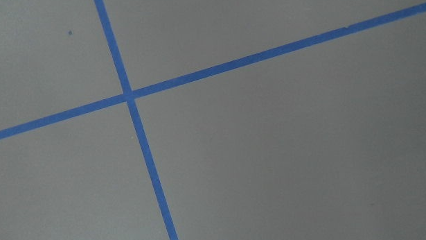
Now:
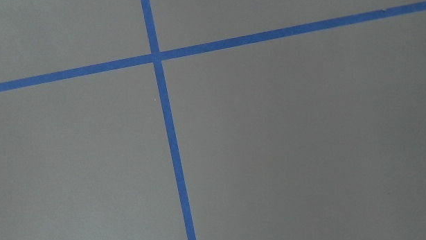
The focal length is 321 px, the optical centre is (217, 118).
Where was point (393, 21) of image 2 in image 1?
[357, 37]
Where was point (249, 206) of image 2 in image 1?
[235, 231]
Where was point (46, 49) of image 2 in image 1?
[20, 100]
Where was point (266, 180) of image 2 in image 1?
[249, 204]
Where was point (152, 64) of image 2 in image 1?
[125, 103]
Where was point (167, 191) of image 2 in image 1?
[154, 225]
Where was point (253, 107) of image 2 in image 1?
[229, 134]
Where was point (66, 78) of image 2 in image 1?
[43, 125]
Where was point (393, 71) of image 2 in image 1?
[362, 86]
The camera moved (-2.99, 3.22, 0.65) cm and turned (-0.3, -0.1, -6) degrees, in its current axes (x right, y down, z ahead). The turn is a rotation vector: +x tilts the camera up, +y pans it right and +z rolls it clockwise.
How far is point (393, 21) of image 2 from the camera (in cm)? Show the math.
In image 1: (357, 37)
Lens distortion: small
Corrected for the turn = (357, 37) rotated by (0.3, 0.1, 6) degrees = (366, 50)
Shift in y = 50 − 21 = 29 px
Pixels from centre = 50 − 118 = -68 px
Depth = (focal length × move down − pixels from centre × move ahead) / shift = (321 × 3.22 − (-68) × 0.65) / 29 = (1033.62 − (-44.2)) / 29 = 1077.82 / 29 = 37.2 cm
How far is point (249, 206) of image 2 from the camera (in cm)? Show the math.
In image 1: (235, 231)
Lens distortion: small
Corrected for the turn = (235, 231) rotated by (0.3, 0.1, 6) degrees = (224, 230)
Shift in x = 224 − 249 = -25 px
Pixels from centre = 224 − 217 = 7 px
Depth = (focal length × move right − pixels from centre × move ahead) / shift = (321 × (-2.99) − 7 × 0.65) / (-25) = (-959.79 − 4.55) / (-25) = -964.34 / (-25) = 38.6 cm
